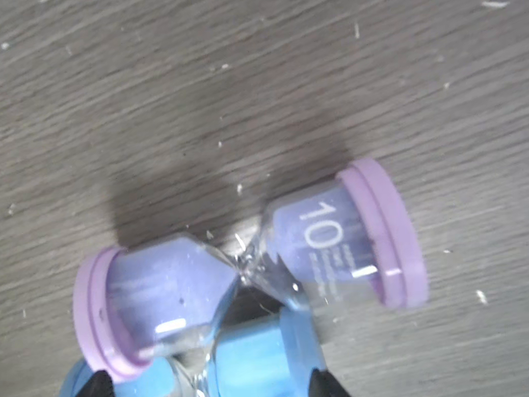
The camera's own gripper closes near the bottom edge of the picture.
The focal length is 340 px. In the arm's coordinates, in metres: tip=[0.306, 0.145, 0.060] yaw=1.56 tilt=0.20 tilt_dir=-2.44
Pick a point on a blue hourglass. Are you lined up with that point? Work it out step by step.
Blue hourglass: at (254, 386)
Spot straight below the gripper: (242, 282)
Error right in the picture ≈ 0.007 m
Error up in the picture ≈ -0.020 m
Picture right, in the arm's axes = (cos(yaw), sin(yaw)) = (cos(1.56), sin(1.56)) = (0.011, 1.000)
Picture up, in the arm's axes = (-sin(yaw), cos(yaw)) = (-1.000, 0.011)
Move = error right × picture right + error up × picture up = 0.007 × (0.011, 1.000) + (-0.020) × (-1.000, 0.011) = (0.020, 0.007) m
Target = tip + move = (0.306, 0.145) + (0.020, 0.007) = (0.326, 0.152) m
Length of the move = √(0.020² + 0.007²) = 0.021 m
Lined up (within 0.02 m)? 0.021 ≥ 0.02, so no
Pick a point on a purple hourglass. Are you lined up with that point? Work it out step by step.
Purple hourglass: at (164, 292)
Spot straight below the gripper: (242, 282)
Error right in the picture ≈ -0.024 m
Error up in the picture ≈ 0.013 m (as if seen from straight overhead; perspective puts the point's pixel below the landing spot)
Picture right, in the arm's axes = (cos(yaw), sin(yaw)) = (cos(1.56), sin(1.56)) = (0.011, 1.000)
Picture up, in the arm's axes = (-sin(yaw), cos(yaw)) = (-1.000, 0.011)
Move = error right × picture right + error up × picture up = -0.024 × (0.011, 1.000) + 0.013 × (-1.000, 0.011) = (-0.013, -0.024) m
Target = tip + move = (0.306, 0.145) + (-0.013, -0.024) = (0.293, 0.121) m
Length of the move = √((-0.013)² + (-0.024)²) = 0.027 m
Lined up (within 0.02 m)? 0.027 ≥ 0.02, so no
